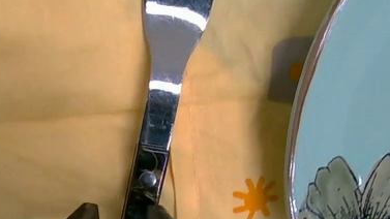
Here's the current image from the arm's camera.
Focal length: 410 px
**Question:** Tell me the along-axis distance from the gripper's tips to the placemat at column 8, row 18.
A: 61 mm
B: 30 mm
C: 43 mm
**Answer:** C

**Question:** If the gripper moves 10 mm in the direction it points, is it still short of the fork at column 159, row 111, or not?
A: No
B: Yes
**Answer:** B

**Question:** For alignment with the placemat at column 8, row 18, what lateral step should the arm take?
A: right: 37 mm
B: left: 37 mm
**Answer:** B

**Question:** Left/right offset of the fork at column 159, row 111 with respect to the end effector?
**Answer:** right: 14 mm

